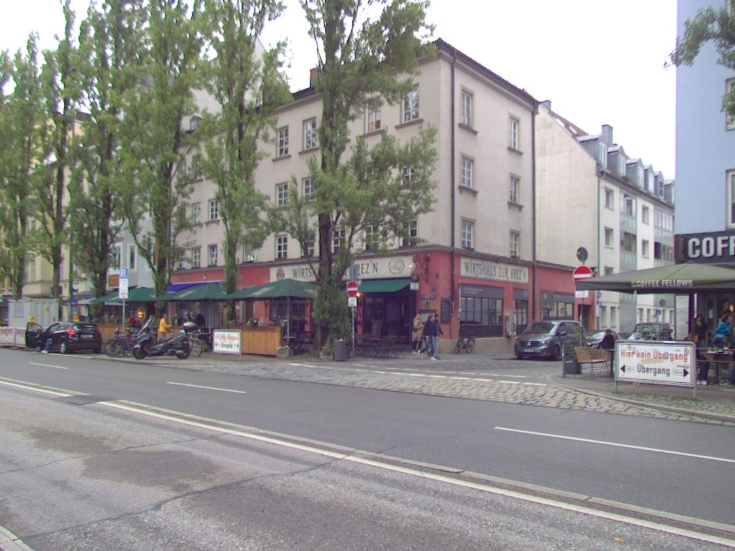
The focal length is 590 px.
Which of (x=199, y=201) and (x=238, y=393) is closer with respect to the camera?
(x=238, y=393)

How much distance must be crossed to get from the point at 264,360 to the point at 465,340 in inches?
402

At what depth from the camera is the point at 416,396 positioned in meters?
11.9

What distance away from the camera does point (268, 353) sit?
76.8 ft

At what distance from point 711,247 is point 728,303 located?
2.64m

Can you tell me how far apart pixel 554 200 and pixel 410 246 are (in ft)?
62.4

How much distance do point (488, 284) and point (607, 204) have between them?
1886cm

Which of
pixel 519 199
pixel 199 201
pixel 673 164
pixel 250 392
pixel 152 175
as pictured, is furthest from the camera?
pixel 199 201

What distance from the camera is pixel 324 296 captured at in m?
22.5

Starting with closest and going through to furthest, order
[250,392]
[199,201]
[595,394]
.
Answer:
[595,394], [250,392], [199,201]

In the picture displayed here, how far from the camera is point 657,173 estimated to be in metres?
53.2

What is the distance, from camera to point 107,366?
19.8m

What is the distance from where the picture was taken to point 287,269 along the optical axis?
3352 centimetres

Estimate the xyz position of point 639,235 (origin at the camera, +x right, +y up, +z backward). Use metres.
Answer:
(21.81, 3.14, -47.32)

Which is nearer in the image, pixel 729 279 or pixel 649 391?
pixel 649 391

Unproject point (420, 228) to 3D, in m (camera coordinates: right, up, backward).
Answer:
(2.48, 2.13, -27.29)

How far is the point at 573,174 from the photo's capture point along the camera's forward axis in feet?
137

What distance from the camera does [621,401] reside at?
1069 centimetres

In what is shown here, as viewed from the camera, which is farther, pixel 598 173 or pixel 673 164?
pixel 598 173

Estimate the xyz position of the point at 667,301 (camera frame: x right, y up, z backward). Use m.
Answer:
(25.30, -2.19, -49.49)

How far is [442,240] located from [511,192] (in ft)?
25.0

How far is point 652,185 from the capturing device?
5159 centimetres

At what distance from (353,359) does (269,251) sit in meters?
14.9
